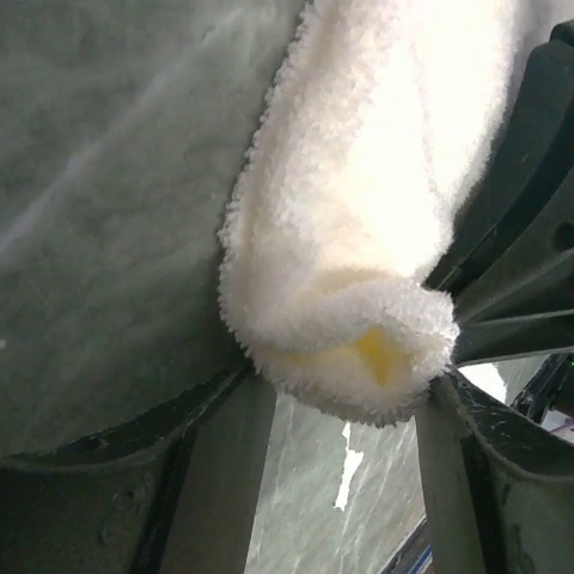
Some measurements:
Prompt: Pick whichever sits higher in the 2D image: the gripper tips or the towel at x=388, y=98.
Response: the towel at x=388, y=98

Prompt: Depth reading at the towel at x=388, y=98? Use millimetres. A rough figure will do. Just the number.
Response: 121

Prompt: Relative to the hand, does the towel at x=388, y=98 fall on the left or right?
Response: right

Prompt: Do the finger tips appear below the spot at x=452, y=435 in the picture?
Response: no

